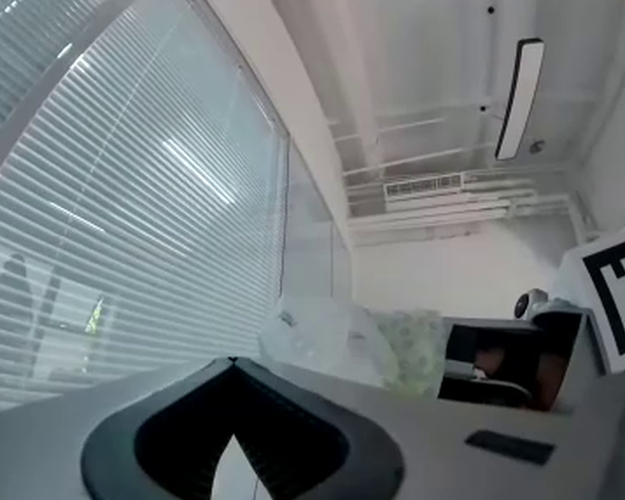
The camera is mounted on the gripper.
How far away from the viewer does point (464, 306) sit? -> 3.01 m
So how far away from us is point (30, 259) in this picture? -> 0.26 m
How far apart are point (464, 306) and point (394, 193) in real space, point to point? -> 1.52 m
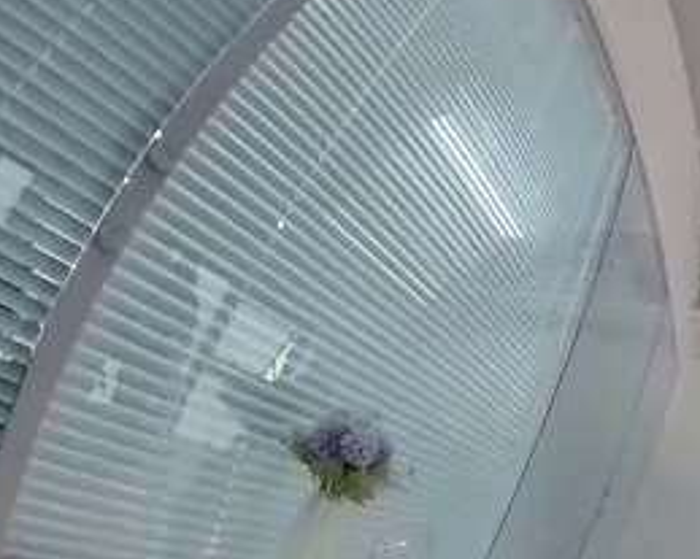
How far away from the viewer does point (309, 36) sit? -> 0.55 m
So how far away from us is point (620, 133) in this picture? -> 1.24 m
How far apart are point (458, 68) and point (598, 325) in real space, point to point? -> 0.93 m
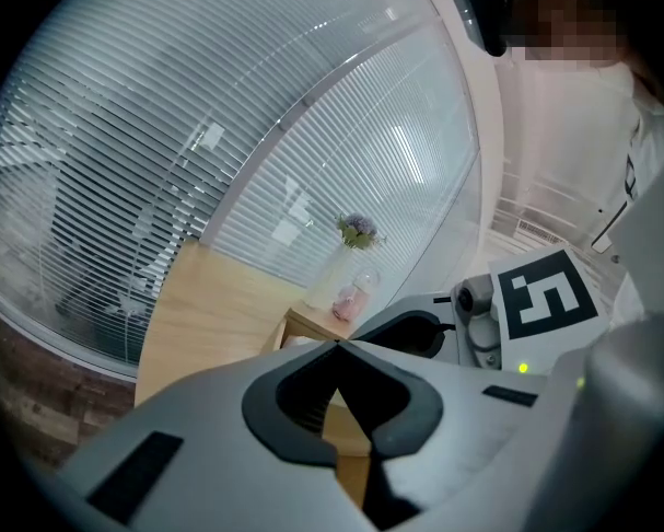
How far away from the viewer does point (305, 268) sit? -> 0.60 m
So how far away from us is point (326, 299) in this picture? -> 0.49 m
How far apart are point (257, 215) and point (402, 196) in real space, point to point? -> 0.62 m
